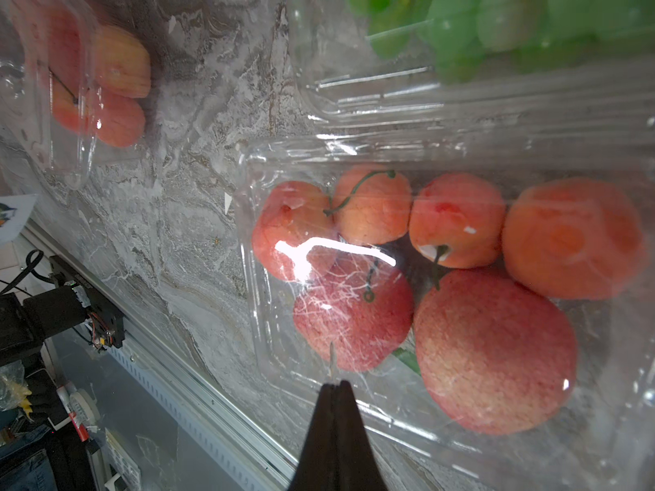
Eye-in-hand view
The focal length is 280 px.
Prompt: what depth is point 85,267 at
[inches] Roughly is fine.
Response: 18 in

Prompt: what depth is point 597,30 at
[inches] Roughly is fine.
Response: 3 in

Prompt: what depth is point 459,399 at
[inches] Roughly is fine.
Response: 4 in

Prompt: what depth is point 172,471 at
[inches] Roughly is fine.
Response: 20 in

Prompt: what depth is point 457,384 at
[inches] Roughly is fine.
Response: 4 in

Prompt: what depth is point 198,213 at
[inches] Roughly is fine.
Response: 11 in

